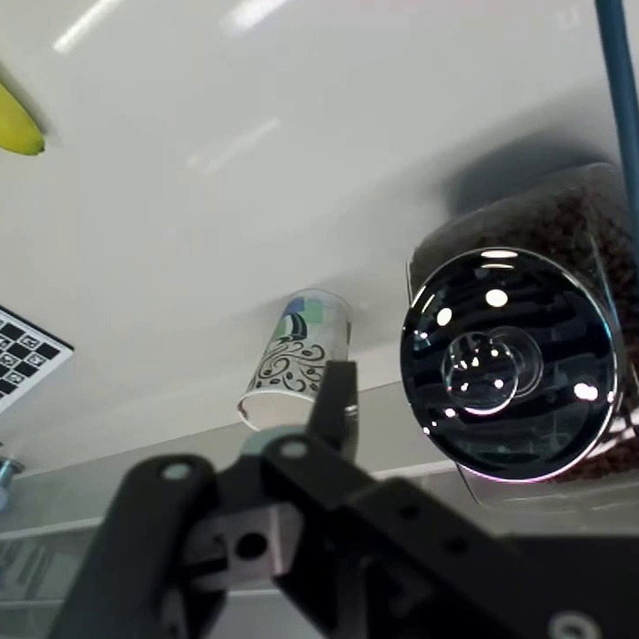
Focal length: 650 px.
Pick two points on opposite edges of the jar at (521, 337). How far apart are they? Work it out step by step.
Real size ≈ 19.4 cm
Opposite edges: (507, 198), (538, 507)
Size in the image = √((538 − 507)² + (507 − 198)²) = 311 px
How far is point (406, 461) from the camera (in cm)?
61.5
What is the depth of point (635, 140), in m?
0.227
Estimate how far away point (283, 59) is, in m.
0.396
